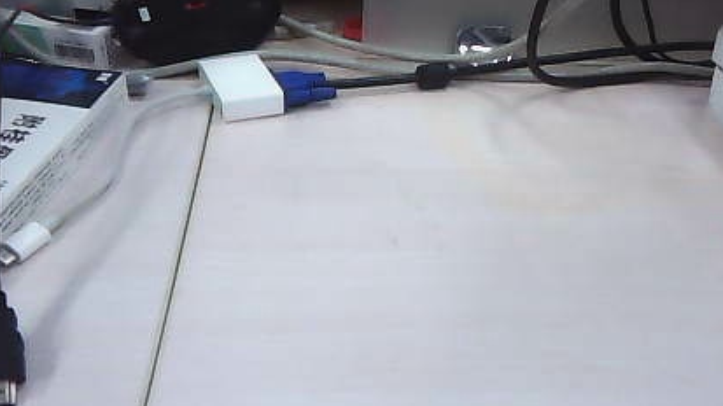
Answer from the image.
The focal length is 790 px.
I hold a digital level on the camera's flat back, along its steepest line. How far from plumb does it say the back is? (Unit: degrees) Approx. 32 degrees
